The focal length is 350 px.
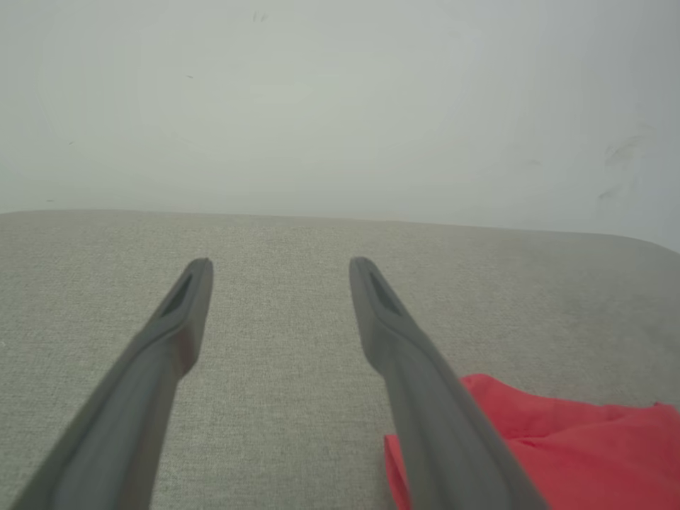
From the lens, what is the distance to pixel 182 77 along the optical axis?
0.52 m

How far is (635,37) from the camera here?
0.63 meters

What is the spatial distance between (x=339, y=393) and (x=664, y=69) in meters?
0.85

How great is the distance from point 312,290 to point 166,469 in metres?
0.19

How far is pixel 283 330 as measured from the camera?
11.63 inches

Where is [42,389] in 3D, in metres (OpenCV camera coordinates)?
(-0.201, 0.093, 0.211)

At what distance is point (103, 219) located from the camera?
422 millimetres

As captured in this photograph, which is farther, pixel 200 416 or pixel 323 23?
pixel 323 23

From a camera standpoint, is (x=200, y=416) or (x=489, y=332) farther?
(x=489, y=332)

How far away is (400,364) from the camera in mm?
75

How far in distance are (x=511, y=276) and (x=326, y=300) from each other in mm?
231

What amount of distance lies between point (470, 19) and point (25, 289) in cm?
70.8

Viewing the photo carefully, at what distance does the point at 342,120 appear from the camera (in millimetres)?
609

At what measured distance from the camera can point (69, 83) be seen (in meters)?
0.49

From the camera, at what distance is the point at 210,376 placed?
24.5 cm

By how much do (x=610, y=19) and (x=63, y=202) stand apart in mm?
1027

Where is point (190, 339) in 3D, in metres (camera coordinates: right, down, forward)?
(-0.035, 0.020, 0.078)

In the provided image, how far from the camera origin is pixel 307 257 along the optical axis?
1.317 ft

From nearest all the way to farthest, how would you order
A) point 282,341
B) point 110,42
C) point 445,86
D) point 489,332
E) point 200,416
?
point 200,416 < point 282,341 < point 489,332 < point 110,42 < point 445,86

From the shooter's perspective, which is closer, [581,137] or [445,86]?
[445,86]

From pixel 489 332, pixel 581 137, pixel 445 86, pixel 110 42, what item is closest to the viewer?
pixel 489 332

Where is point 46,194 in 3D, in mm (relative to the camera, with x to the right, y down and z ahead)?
(-547, -113, 574)

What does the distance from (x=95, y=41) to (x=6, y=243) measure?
0.34 m
